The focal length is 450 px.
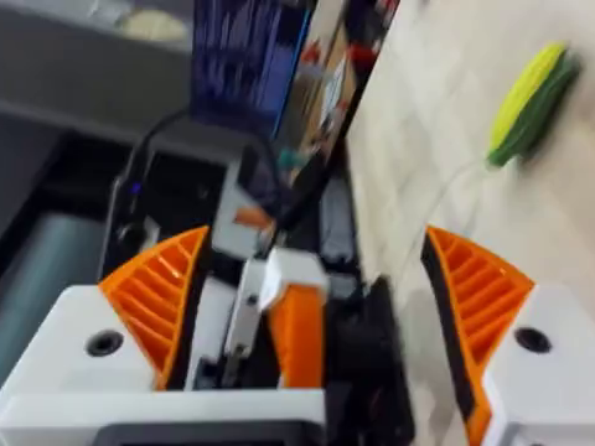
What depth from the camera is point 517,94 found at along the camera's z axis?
33.1 cm

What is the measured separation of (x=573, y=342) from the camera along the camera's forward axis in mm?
111

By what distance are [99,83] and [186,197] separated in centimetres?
123.8

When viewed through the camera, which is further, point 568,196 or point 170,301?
point 568,196

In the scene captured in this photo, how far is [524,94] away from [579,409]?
28.6cm

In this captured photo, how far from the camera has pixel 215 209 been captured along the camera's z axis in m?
4.091

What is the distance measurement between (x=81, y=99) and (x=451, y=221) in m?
3.442

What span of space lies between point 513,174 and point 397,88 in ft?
1.233

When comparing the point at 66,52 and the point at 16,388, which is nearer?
the point at 16,388

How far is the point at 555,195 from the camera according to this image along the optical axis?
0.310 m

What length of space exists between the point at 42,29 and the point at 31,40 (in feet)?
0.376

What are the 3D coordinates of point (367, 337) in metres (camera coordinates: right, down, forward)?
(0.076, 0.124, 0.490)

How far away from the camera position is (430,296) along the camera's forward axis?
455 millimetres

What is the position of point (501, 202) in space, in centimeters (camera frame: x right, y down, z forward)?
(16.8, -1.7, 37.0)

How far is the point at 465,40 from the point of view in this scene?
0.498 meters

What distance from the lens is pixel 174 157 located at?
14.243 ft

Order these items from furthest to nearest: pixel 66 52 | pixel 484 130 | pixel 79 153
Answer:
pixel 79 153
pixel 66 52
pixel 484 130

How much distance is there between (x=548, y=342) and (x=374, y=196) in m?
0.592

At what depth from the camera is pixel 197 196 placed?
415.4cm

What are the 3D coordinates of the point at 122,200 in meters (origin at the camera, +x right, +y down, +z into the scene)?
(-0.143, -0.019, 0.372)

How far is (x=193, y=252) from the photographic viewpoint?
16.0 cm

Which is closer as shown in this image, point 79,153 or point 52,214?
point 52,214

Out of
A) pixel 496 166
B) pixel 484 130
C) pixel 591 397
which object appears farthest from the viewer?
pixel 484 130
